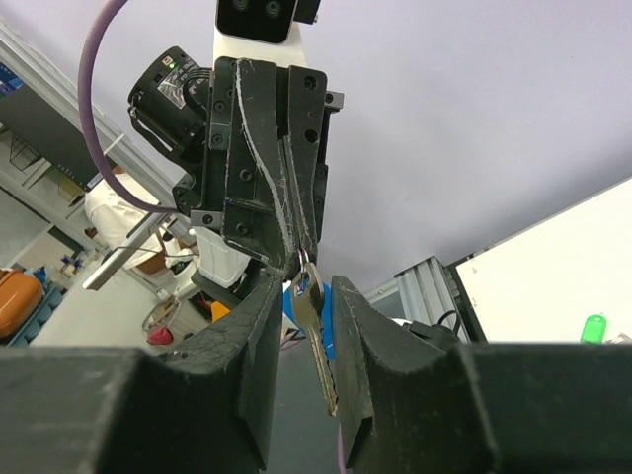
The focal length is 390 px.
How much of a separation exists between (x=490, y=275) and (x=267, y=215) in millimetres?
571

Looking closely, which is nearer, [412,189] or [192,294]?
[412,189]

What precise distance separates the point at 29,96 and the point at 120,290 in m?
2.25

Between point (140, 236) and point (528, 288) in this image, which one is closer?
point (528, 288)

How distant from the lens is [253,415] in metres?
0.07

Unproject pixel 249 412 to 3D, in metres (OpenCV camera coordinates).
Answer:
(-0.011, 0.031, 0.067)

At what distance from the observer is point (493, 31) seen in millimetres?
530

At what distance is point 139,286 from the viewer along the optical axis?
2794 mm

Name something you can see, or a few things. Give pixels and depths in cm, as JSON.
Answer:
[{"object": "small silver key", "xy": [314, 336], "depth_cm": 14.5}, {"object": "blue tag", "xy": [325, 318], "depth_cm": 15.0}]

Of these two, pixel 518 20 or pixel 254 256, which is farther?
pixel 518 20

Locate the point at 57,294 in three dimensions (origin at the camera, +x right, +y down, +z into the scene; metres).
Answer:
(-1.552, 0.358, 2.332)

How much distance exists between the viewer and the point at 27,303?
2.06 m

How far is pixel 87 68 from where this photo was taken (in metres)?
0.22

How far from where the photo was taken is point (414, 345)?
8.1cm

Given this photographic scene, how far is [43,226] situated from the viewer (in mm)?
2671

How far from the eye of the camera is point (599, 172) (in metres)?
0.66

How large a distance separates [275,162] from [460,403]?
163 mm

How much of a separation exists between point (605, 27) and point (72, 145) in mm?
875
